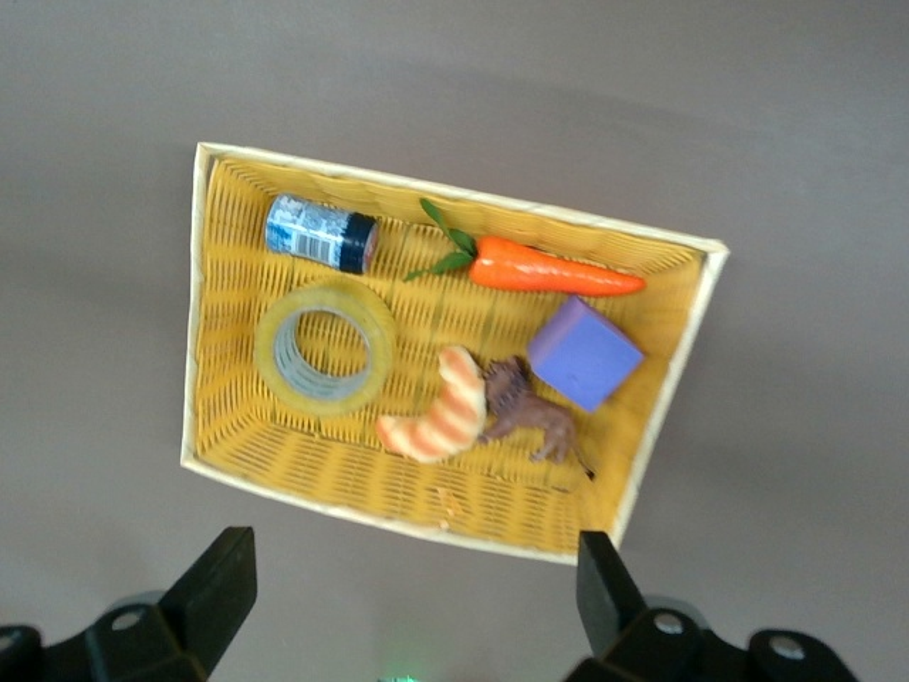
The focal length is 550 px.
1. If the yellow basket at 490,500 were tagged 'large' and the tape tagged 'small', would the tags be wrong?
no
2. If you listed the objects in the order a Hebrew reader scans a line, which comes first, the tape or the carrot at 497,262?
the carrot
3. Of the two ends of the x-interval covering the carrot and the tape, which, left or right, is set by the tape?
left
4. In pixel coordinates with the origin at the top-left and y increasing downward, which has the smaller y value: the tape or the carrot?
the carrot
